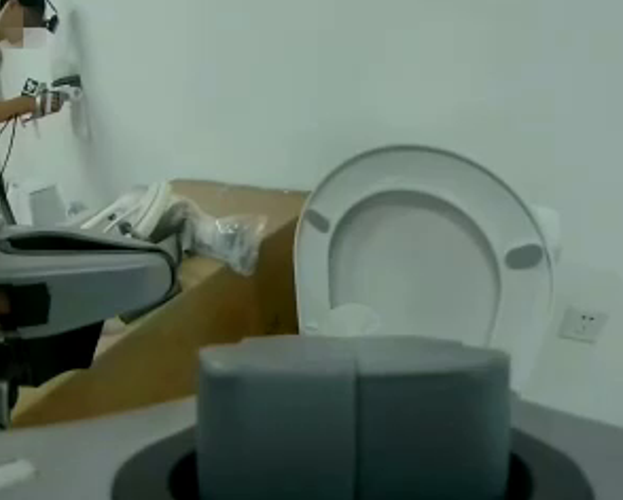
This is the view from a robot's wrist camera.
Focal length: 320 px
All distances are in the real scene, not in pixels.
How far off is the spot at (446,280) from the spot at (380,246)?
~9.6 cm
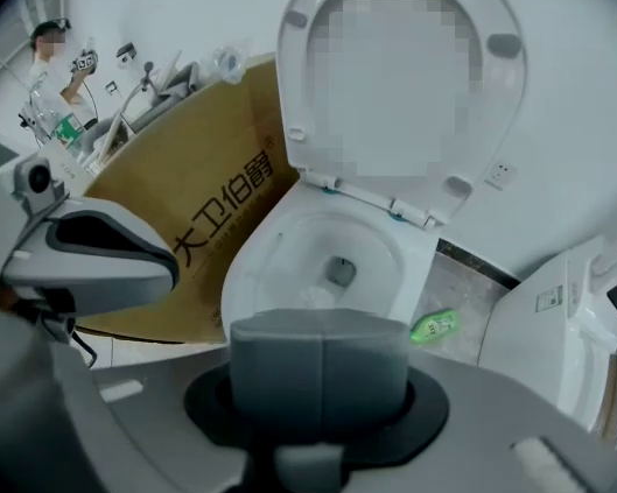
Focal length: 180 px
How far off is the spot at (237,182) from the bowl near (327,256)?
~31.5 cm
